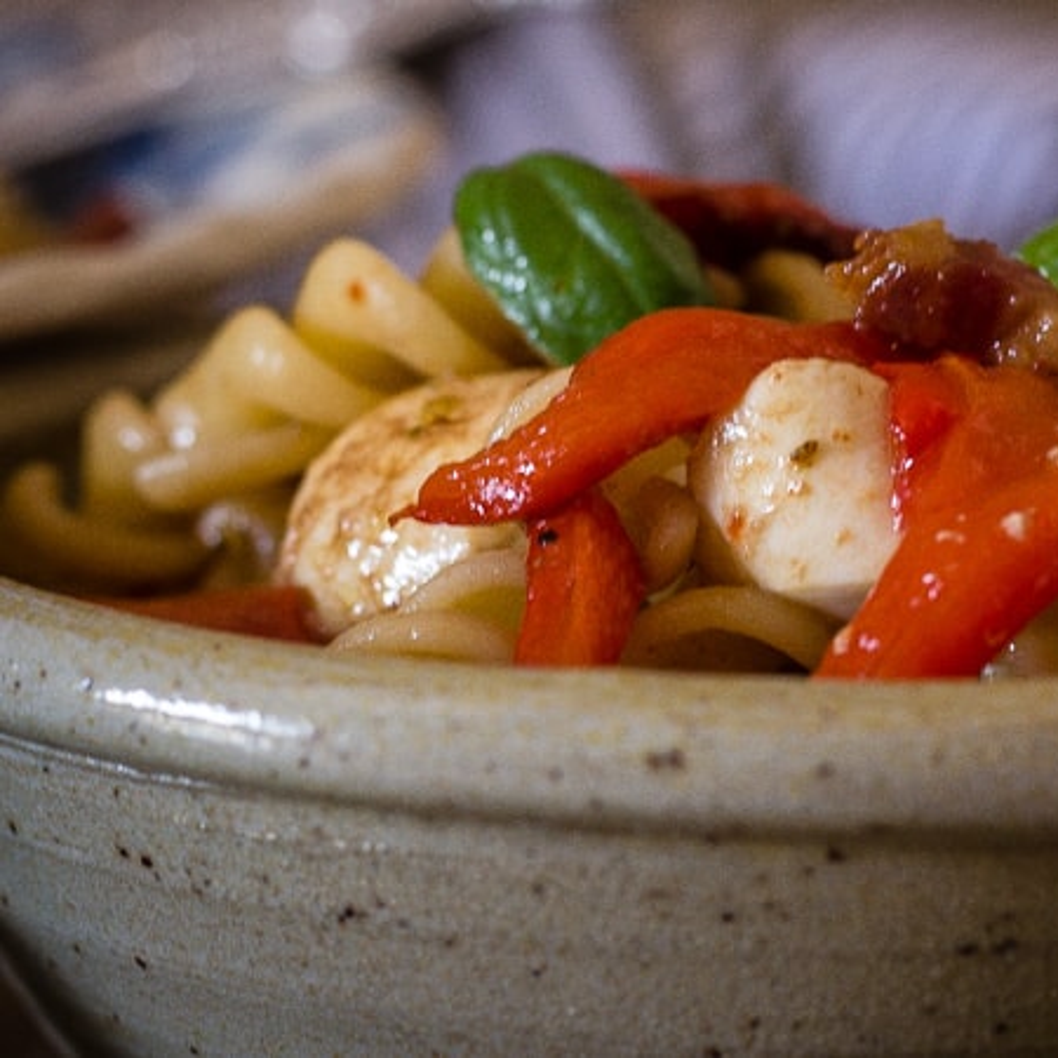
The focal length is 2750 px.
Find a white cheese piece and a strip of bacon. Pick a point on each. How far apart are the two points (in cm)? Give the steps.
White cheese piece: pixel (386, 485), depth ≈ 29.1 cm
Strip of bacon: pixel (1045, 339), depth ≈ 26.8 cm
Difference in the image plane ≈ 6.8 cm
Depth difference = 29.1 - 26.8 = 2.3 cm
Total distance = √(difference in the image plane² + depth difference²) = √(6.8² + 2.3²) = 7.2 cm
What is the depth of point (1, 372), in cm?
39.9
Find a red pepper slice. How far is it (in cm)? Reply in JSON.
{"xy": [626, 407], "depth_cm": 25.6}
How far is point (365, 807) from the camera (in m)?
0.23
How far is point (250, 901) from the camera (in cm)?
23.7
